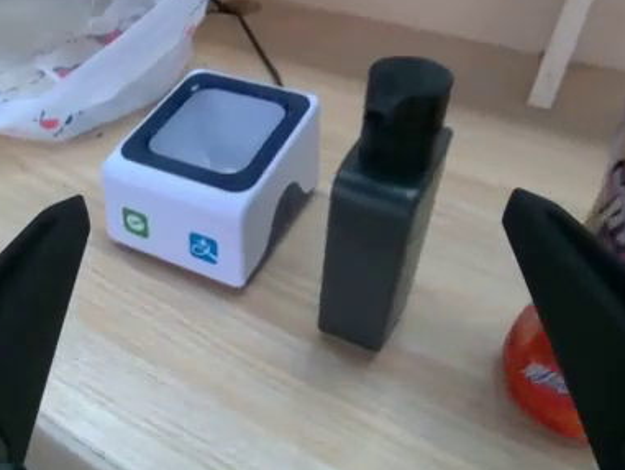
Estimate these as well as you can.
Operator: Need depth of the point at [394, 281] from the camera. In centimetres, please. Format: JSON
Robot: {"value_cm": 24.3}
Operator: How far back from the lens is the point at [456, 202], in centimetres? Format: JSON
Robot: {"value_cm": 38.4}
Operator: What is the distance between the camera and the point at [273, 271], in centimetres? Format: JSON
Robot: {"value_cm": 33.1}
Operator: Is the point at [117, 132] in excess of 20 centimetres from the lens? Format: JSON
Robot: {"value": true}
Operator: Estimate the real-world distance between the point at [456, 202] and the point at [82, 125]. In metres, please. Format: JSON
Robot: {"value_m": 0.291}
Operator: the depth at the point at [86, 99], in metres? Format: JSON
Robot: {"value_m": 0.398}
